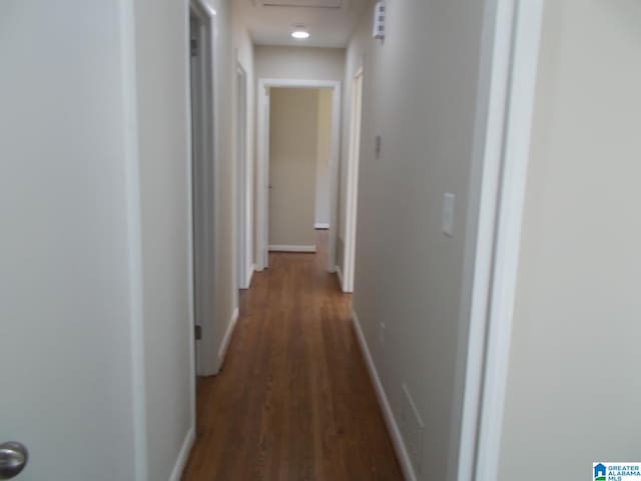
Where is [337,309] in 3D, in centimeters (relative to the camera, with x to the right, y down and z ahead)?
(16, 66, 445)

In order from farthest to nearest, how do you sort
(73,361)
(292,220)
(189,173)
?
(292,220), (189,173), (73,361)

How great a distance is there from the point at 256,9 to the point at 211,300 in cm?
249

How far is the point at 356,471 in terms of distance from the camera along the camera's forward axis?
2.13 m

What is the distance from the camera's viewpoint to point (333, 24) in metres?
4.22

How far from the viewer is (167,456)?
184 centimetres

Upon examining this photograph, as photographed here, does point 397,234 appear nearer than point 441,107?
No

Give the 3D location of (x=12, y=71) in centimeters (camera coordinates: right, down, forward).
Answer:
(-50, -27, 75)

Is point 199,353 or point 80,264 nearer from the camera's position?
point 80,264

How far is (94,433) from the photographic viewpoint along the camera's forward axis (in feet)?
3.67

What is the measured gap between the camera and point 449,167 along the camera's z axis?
1584 mm

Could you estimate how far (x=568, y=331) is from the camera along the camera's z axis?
1190 millimetres

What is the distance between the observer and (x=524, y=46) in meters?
1.03

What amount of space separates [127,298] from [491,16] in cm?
122

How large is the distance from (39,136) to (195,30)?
2.03 metres

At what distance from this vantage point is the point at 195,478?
2045mm

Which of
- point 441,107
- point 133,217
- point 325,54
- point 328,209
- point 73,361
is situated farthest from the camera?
point 328,209

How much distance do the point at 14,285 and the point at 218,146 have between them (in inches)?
87.9

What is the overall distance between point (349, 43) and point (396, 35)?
257 centimetres

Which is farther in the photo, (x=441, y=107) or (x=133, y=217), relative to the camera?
(x=441, y=107)

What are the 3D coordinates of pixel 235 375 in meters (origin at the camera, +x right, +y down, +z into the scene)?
(-0.55, 0.88, 3.03)

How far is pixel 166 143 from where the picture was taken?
174cm

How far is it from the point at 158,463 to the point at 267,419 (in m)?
0.89
